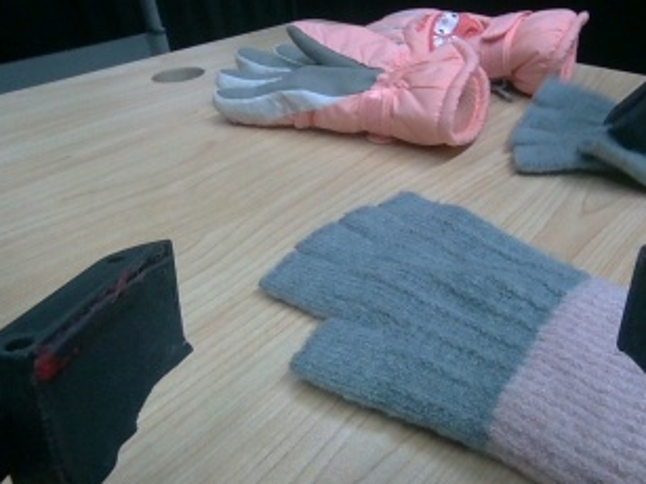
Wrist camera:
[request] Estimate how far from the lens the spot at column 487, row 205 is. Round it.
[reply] The camera's distance to the spot at column 487, row 205 comes out to 23 centimetres.
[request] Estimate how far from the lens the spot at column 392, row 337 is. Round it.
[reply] The camera's distance to the spot at column 392, row 337 comes out to 16 centimetres.
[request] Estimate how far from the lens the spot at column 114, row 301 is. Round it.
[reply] The camera's distance to the spot at column 114, row 301 comes out to 7 centimetres.
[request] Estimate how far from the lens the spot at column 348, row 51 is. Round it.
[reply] The camera's distance to the spot at column 348, row 51 comes out to 32 centimetres.
